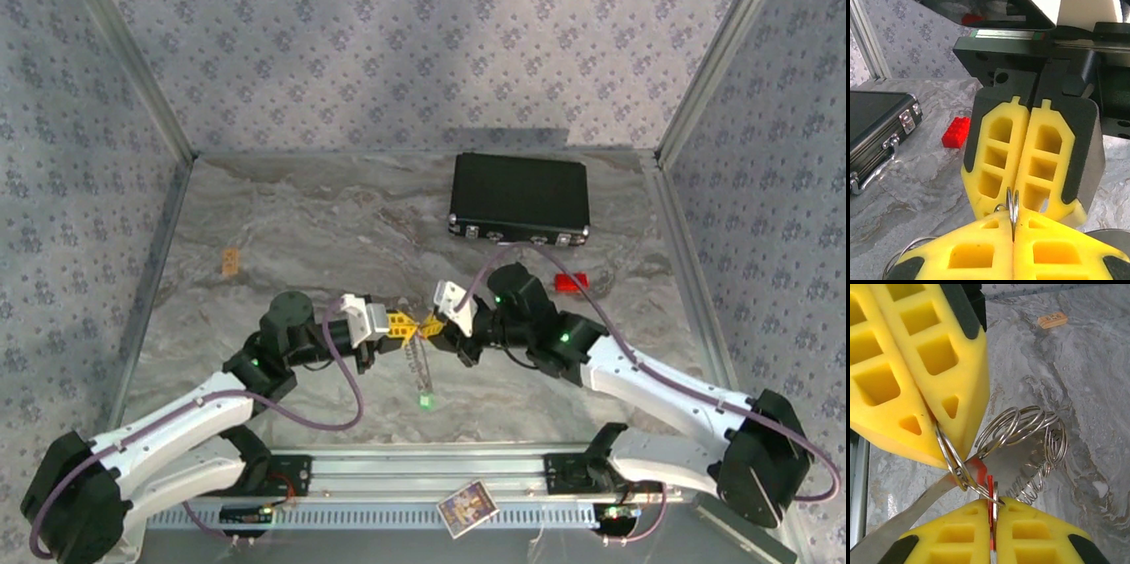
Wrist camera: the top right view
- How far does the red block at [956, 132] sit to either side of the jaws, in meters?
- left 0.093 m
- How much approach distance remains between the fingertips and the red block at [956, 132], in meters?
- 0.366 m
